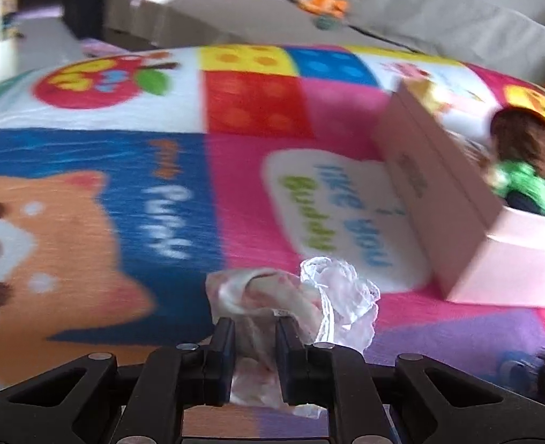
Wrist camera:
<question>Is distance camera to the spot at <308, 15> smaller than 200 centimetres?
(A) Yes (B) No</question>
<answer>A</answer>
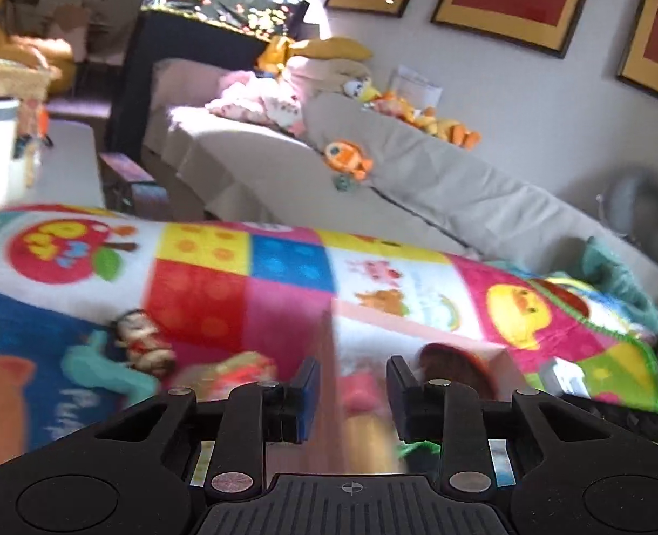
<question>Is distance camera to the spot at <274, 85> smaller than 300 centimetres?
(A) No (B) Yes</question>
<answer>B</answer>
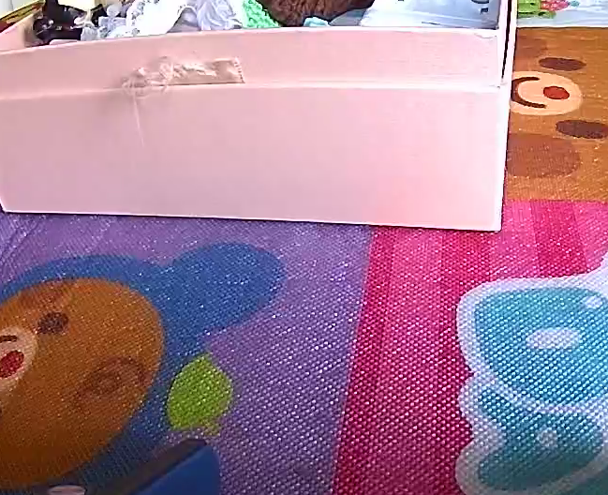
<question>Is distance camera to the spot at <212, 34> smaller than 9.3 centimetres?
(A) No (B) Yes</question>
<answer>A</answer>
